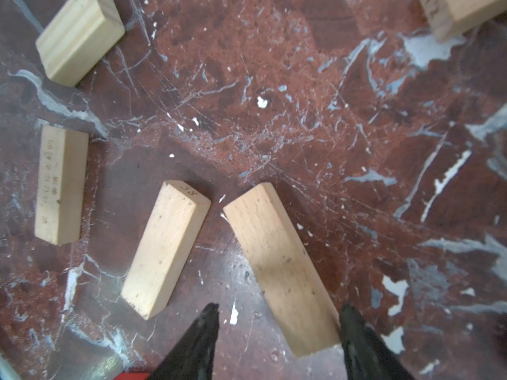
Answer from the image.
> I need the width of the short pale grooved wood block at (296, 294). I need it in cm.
3
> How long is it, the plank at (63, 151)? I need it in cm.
7
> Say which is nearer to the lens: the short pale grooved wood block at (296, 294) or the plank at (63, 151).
short pale grooved wood block
